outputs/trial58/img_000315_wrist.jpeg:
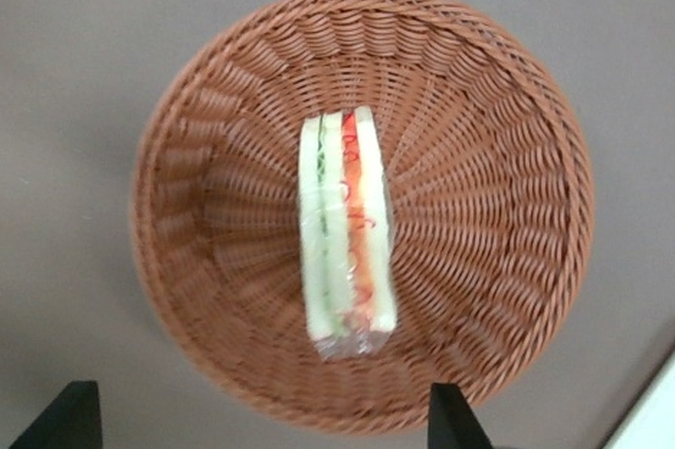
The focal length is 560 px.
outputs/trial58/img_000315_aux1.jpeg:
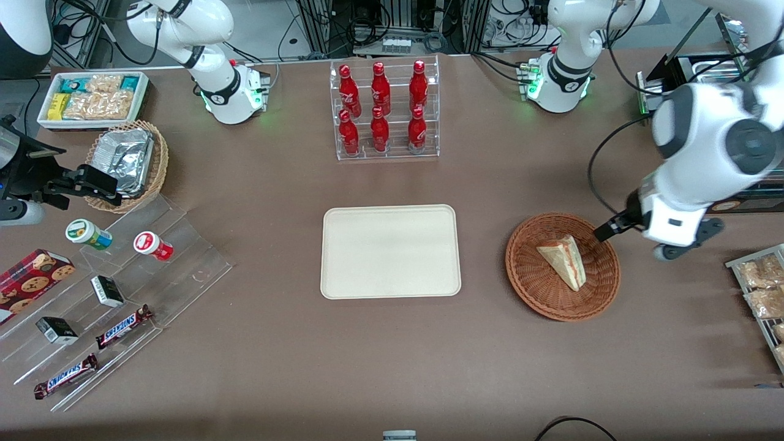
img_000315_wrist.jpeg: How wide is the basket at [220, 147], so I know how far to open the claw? About 28.7 cm.
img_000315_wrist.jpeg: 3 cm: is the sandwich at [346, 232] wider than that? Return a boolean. True
